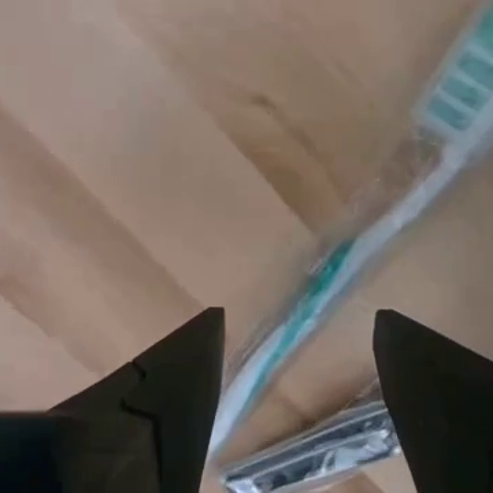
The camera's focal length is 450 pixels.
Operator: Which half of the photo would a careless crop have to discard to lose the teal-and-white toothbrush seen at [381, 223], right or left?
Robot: right
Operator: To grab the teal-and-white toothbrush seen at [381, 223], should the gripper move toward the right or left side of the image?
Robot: right
